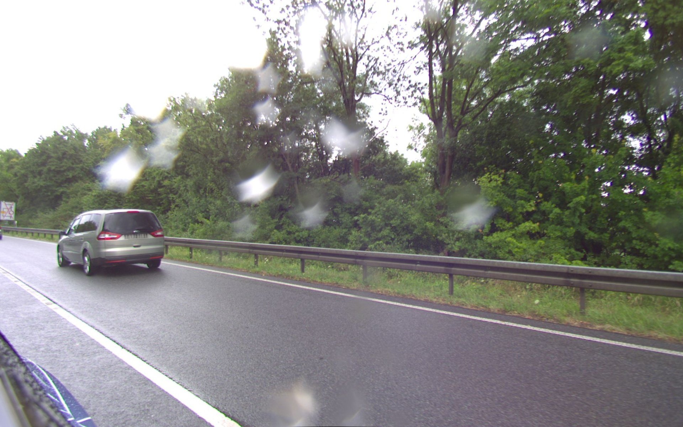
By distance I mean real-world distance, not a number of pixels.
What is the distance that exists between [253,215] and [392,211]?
7.07 metres

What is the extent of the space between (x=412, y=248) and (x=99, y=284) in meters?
7.97

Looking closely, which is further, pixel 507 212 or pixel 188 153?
pixel 188 153

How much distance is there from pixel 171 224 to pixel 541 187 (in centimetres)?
927

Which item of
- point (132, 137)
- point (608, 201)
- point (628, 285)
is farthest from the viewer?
point (132, 137)

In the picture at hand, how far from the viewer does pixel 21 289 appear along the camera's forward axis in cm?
751

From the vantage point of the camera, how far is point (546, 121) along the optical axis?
9.10m

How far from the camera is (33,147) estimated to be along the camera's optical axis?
37270 mm

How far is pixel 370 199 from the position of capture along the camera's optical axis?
1281 cm

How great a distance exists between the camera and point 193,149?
826 inches

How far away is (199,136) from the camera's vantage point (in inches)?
765

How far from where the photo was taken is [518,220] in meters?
8.93

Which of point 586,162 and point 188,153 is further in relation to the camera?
point 188,153

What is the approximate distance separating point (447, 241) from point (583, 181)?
129 inches

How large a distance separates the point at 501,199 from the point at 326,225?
5.98 m

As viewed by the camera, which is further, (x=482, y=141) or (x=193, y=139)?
(x=193, y=139)

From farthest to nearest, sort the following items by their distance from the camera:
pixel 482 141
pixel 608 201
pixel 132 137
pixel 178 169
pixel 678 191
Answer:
1. pixel 132 137
2. pixel 178 169
3. pixel 482 141
4. pixel 608 201
5. pixel 678 191

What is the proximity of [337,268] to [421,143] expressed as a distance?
46.2ft

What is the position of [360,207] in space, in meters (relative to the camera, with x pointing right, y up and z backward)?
(0.87, 0.16, -12.83)

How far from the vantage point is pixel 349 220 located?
471 inches

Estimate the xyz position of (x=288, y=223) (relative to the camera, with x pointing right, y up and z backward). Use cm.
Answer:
(-185, -41, -1372)

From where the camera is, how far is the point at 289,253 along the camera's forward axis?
30.4 feet

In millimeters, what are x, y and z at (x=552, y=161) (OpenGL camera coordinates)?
(4933, 1132, -8074)
